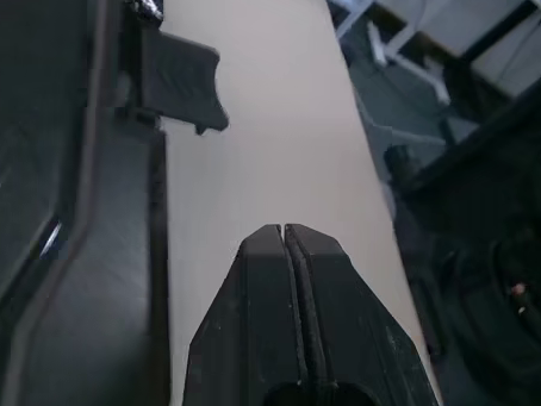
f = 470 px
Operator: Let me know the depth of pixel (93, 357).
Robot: The camera is 3.7 inches from pixel (93, 357).
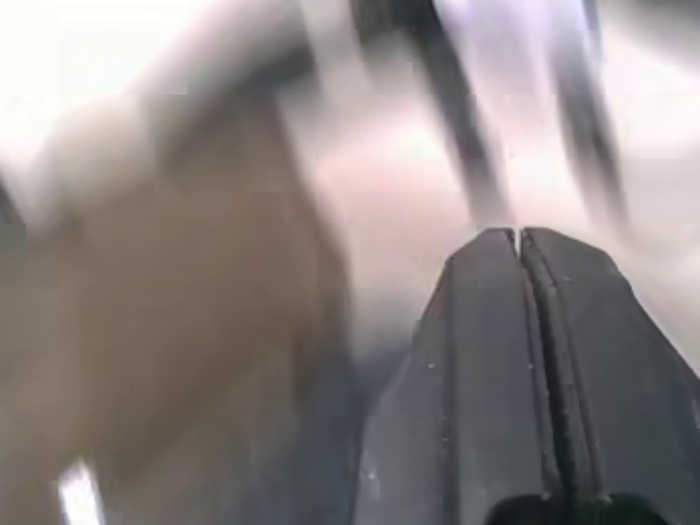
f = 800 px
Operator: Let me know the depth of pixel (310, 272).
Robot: The camera is 9.6 inches from pixel (310, 272).
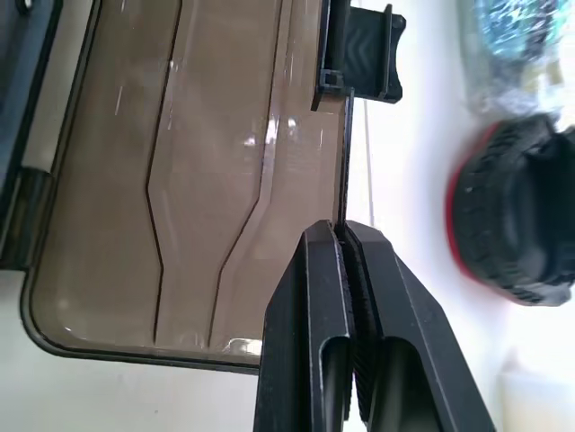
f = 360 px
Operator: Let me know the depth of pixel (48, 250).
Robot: The camera is 4.9 inches from pixel (48, 250).
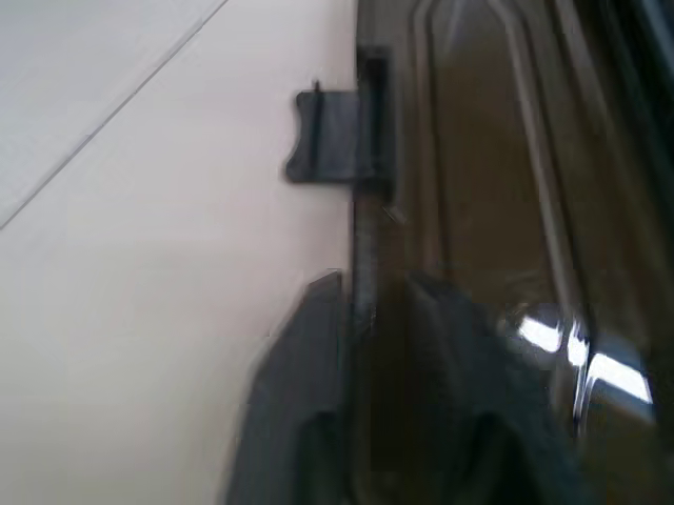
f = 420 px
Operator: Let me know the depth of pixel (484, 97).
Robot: The camera is 5.0 inches from pixel (484, 97).
